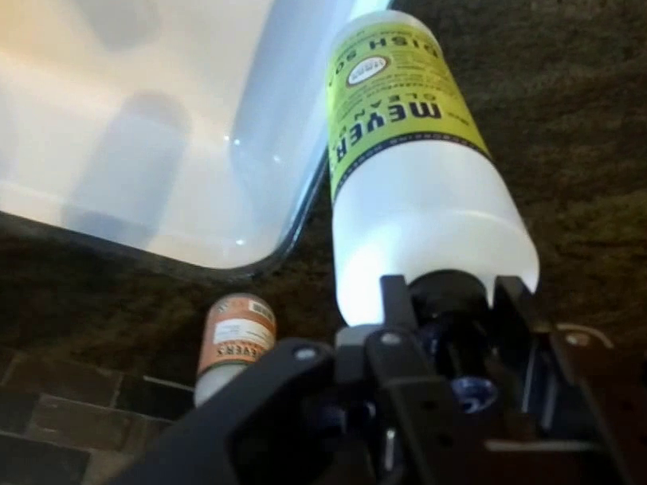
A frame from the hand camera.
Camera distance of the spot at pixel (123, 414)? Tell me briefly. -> The camera is separated from the spot at pixel (123, 414) by 23 inches.
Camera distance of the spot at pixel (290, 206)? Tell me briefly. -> The camera is separated from the spot at pixel (290, 206) by 22 inches.
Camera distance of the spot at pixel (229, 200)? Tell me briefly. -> The camera is separated from the spot at pixel (229, 200) by 24 inches.
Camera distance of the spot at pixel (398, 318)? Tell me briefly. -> The camera is separated from the spot at pixel (398, 318) by 6 inches.
